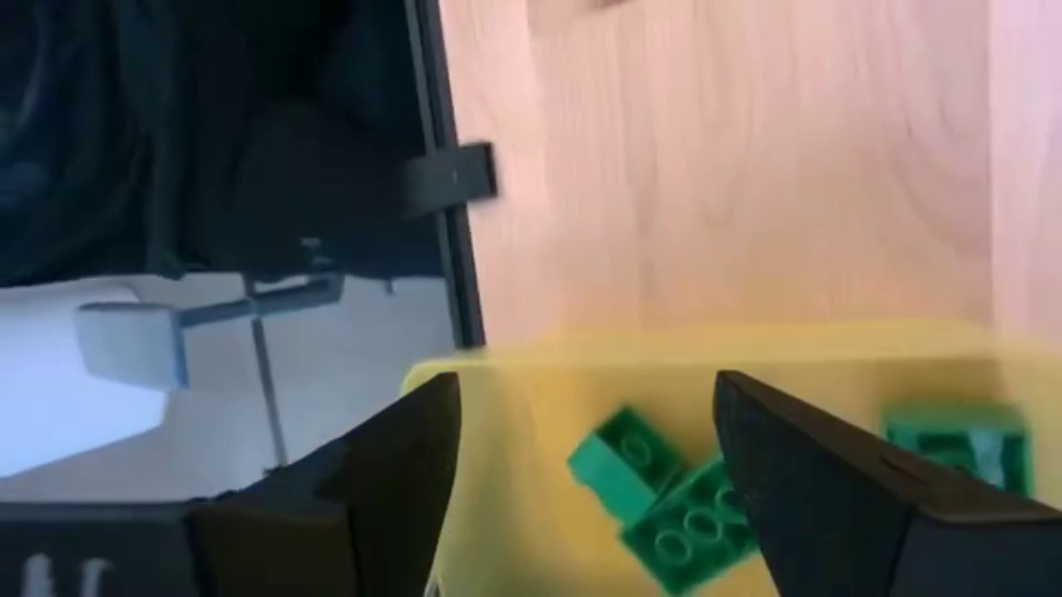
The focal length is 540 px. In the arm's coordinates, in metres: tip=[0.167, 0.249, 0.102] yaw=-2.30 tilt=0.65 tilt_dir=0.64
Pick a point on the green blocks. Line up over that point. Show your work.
Green blocks: at (623, 456)
Spot straight below the gripper: (740, 298)
Error right in the picture ≈ -0.030 m
Error up in the picture ≈ -0.062 m
Picture right, in the arm's axes = (cos(yaw), sin(yaw)) = (cos(-2.30), sin(-2.30)) = (-0.666, -0.746)
Picture up, in the arm's axes = (-sin(yaw), cos(yaw)) = (0.746, -0.666)
Move = error right × picture right + error up × picture up = -0.030 × (-0.666, -0.746) + (-0.062) × (0.746, -0.666) = (-0.026, 0.064) m
New position = tip + move = (0.167, 0.249) + (-0.026, 0.064) = (0.141, 0.313) m
Distance to move = √((-0.026)² + 0.064²) = 0.069 m
Lined up before moving (within 0.02 m)? 0.069 ≥ 0.02, so no
